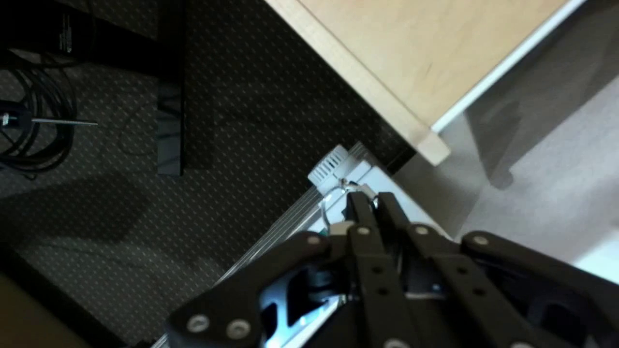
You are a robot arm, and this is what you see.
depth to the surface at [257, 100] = 101.0 centimeters
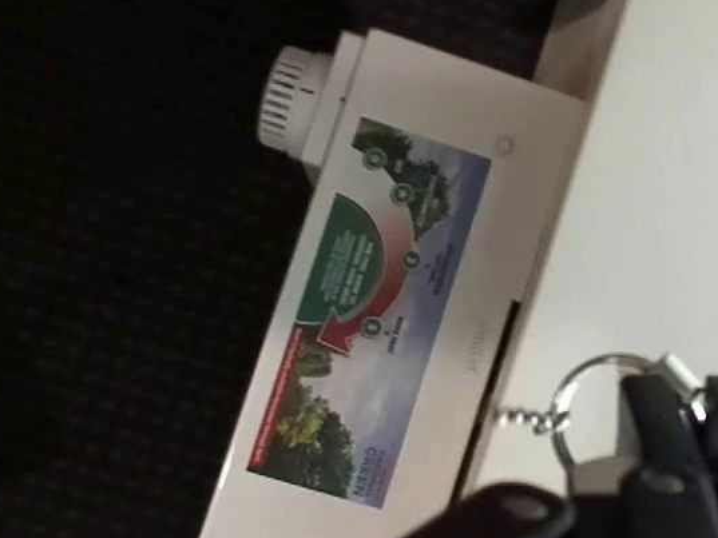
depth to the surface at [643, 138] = 47.3 centimeters
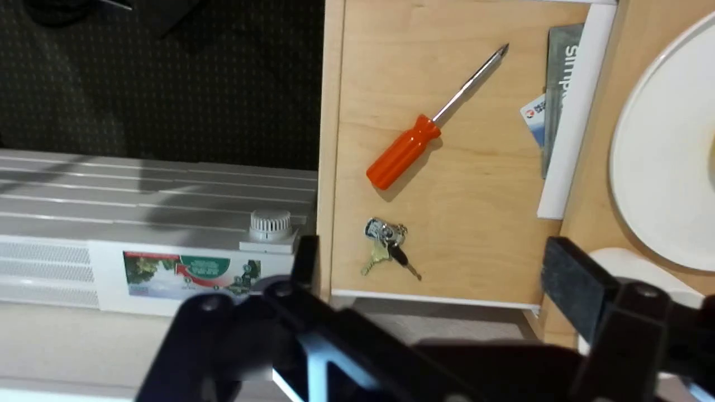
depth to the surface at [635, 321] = 9.4 centimeters
